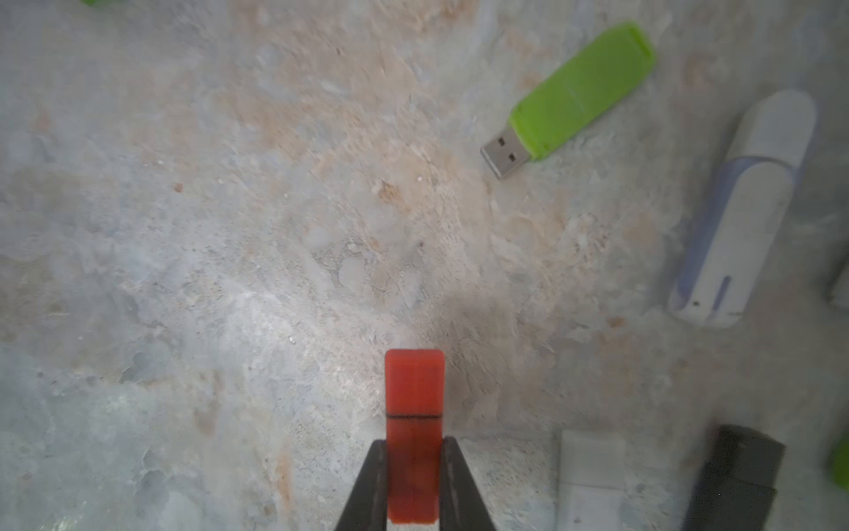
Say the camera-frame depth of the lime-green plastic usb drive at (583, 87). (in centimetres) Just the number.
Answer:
9.5
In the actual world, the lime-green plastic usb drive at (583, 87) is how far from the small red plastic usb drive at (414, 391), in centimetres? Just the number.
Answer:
10.2
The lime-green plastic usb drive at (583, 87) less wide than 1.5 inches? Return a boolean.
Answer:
true
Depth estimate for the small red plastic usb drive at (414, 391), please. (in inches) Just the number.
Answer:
3.3
